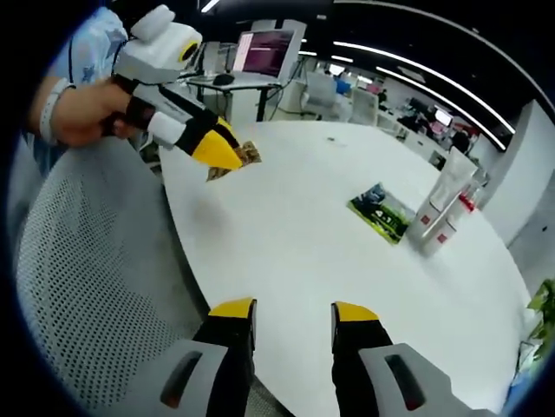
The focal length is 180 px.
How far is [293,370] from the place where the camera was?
0.427 ft

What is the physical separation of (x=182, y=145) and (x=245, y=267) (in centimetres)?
14.5

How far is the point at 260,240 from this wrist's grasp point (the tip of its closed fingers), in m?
0.117

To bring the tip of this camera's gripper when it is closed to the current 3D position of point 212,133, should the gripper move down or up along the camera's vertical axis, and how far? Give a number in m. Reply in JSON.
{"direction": "up", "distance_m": 0.128}

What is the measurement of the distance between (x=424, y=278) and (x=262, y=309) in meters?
0.263

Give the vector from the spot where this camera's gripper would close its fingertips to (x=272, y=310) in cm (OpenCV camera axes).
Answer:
(-2.8, 4.0, 4.4)

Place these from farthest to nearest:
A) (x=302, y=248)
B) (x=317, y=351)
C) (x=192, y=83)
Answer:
(x=192, y=83) → (x=302, y=248) → (x=317, y=351)

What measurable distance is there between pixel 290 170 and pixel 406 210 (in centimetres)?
27.1

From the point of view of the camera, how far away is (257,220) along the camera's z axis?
0.254m

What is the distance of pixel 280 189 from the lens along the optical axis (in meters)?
0.311

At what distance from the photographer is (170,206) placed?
9.33 inches

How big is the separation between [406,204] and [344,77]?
5.635 m

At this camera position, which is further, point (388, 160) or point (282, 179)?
point (388, 160)

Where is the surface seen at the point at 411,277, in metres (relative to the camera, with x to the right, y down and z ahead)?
(0.192, 0.094, 0.232)

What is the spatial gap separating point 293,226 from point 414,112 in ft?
19.288

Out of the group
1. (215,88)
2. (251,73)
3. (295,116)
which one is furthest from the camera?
(295,116)

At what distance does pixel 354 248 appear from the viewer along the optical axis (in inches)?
9.93

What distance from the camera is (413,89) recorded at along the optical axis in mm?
3553

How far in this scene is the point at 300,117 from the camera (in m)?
2.775

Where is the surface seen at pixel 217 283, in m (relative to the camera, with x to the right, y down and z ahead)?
(-0.078, 0.071, 0.179)

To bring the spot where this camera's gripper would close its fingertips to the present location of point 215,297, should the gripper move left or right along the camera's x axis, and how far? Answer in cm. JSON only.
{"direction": "left", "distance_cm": 8.8}

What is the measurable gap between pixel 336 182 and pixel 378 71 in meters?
6.330

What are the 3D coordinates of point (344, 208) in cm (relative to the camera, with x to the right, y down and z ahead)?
(9.8, -1.7, 31.3)

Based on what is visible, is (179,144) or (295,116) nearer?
(179,144)

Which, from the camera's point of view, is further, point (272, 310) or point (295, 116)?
point (295, 116)

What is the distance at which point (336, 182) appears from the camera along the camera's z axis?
37.0cm

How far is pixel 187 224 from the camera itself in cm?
22.3
